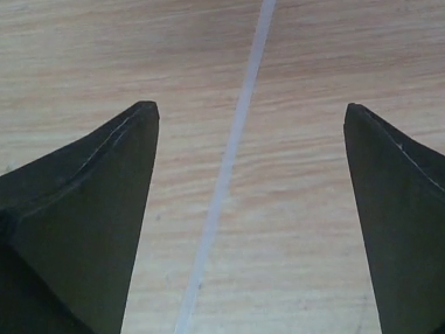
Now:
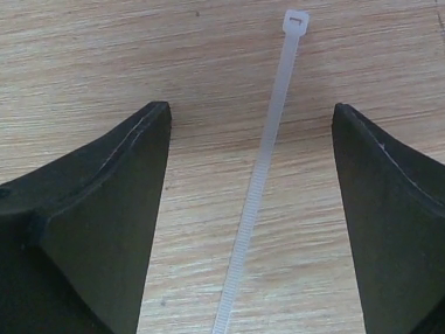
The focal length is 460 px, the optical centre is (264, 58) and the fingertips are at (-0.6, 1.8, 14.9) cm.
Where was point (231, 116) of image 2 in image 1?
[219, 59]
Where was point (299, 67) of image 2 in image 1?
[277, 18]
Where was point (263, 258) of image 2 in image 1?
[242, 184]
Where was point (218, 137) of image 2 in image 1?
[208, 76]
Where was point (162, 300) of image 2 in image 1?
[157, 216]
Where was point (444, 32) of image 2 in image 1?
out of view
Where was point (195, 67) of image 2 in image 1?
[190, 16]
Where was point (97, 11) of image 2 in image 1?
out of view
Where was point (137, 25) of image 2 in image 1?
out of view
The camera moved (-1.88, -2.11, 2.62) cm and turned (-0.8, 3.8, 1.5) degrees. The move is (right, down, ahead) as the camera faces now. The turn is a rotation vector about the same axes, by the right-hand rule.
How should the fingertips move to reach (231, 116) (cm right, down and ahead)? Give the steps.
Same point in image 1: (219, 59)
Lens distortion: small
Corrected for the turn = (219, 59) rotated by (0.8, -3.8, -1.5) degrees = (188, 54)
Disparity in y = 54 - 116 = -62 px
Pixels from centre = 54 - 58 = -4 px
Depth = (focal length · move down - pixels from centre · move ahead) / disparity = (460 · (-2.11) - (-4) · 2.62) / (-62) = (-970.6 - (-10.48)) / (-62) = -960.12 / (-62) = 15.5 cm
Right of the camera = (x - centre x) · depth / focal length = (231 - 264) · 15.5 / 460 = -1.1 cm
Down from the camera = (y - centre y) · depth / focal length = (116 - 58) · 15.5 / 460 = 2.0 cm
From the fingertips = (right, down, depth) - fingertips = (-1.1, 2.0, 15.5) - (-0.6, 1.8, 14.9) = (-0.5, 0.2, 0.6) cm
Between the fingers? yes
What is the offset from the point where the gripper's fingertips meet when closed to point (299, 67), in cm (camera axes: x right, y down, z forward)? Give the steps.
Same point in image 1: (277, 18)
Lens distortion: small
Corrected for the turn = (277, 18) rotated by (0.8, -3.8, -1.5) degrees = (245, 12)
Disparity in y = 12 - 67 = -55 px
Pixels from centre = 12 - 58 = -46 px
Depth = (focal length · move down - pixels from centre · move ahead) / disparity = (460 · (-2.11) - (-46) · 2.62) / (-55) = (-970.6 - (-120.52)) / (-55) = -850.08 / (-55) = 15.5 cm
Right of the camera = (x - centre x) · depth / focal length = (299 - 264) · 15.5 / 460 = 1.2 cm
Down from the camera = (y - centre y) · depth / focal length = (67 - 58) · 15.5 / 460 = 0.3 cm
From the fingertips = (right, down, depth) - fingertips = (1.2, 0.3, 15.5) - (-0.6, 1.8, 14.9) = (1.8, -1.5, 0.6) cm
Between the fingers? no
